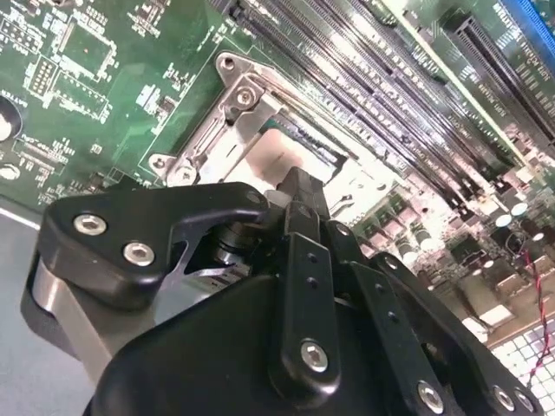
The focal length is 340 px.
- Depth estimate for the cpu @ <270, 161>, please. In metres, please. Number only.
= 0.158
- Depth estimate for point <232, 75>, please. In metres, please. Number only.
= 0.140
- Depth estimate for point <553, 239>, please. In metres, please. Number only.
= 0.194
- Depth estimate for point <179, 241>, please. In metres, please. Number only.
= 0.090
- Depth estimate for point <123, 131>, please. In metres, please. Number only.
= 0.154
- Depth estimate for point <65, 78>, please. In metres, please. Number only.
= 0.139
